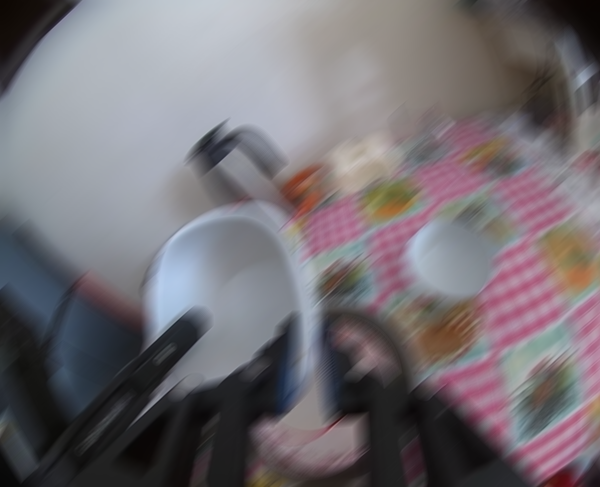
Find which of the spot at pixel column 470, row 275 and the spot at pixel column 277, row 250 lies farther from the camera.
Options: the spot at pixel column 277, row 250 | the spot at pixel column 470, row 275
the spot at pixel column 470, row 275
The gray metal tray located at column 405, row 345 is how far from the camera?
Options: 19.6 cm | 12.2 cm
19.6 cm
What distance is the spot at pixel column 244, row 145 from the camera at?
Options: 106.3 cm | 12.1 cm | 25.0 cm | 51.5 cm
51.5 cm
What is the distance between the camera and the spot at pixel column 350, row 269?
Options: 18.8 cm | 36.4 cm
36.4 cm
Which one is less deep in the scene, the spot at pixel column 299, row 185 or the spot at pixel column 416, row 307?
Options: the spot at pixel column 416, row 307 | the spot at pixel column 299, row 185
the spot at pixel column 416, row 307
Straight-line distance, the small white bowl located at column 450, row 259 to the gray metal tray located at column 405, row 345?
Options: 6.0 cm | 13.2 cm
13.2 cm
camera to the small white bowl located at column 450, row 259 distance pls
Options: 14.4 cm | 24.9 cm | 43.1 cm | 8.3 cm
24.9 cm
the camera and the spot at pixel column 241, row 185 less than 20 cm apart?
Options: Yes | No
No
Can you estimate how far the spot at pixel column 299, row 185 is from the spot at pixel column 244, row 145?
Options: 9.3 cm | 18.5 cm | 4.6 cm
18.5 cm
